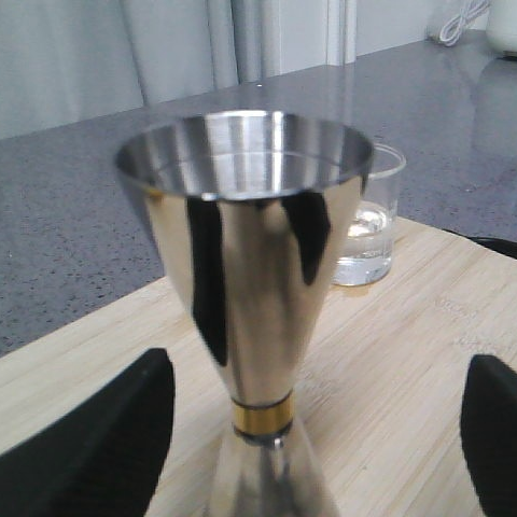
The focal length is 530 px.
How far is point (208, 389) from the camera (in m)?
0.203
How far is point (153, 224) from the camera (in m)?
0.089
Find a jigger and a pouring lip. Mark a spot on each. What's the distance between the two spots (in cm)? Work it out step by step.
Jigger: pixel (249, 196), depth ≈ 8.0 cm
Pouring lip: pixel (124, 164), depth ≈ 9.4 cm
Difference in the image plane ≈ 2.5 cm
Depth difference = 9.4 − 8.0 = 1.4 cm
Straight-line distance = √(difference in the image plane² + depth difference²) = √(2.5² + 1.4²) = 2.9 cm
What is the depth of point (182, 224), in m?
0.084
